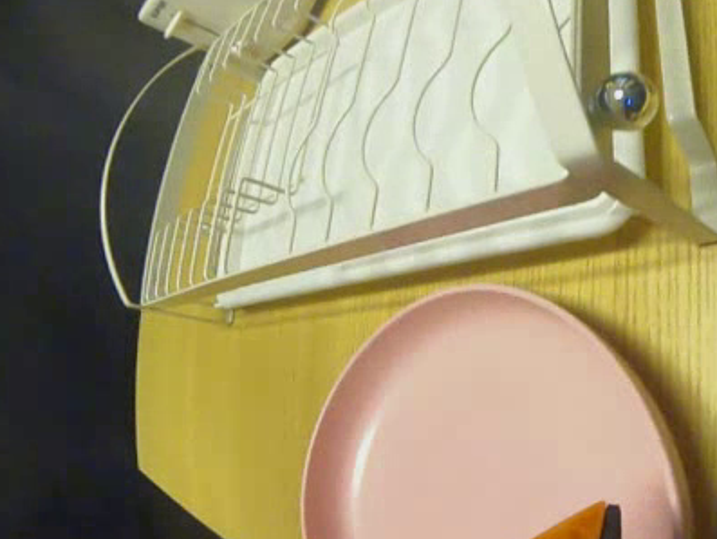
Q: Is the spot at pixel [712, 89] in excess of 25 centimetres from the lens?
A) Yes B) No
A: B
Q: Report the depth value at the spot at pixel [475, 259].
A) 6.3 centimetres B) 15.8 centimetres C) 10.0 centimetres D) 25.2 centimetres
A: D
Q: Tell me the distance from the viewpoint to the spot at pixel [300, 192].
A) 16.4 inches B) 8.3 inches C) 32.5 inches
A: A
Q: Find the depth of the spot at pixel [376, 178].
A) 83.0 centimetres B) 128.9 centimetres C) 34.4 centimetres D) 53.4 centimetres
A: C
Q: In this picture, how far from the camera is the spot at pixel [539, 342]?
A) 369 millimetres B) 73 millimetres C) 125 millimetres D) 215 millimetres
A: D
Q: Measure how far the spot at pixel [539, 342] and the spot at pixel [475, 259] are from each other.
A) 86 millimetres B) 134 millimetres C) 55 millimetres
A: C
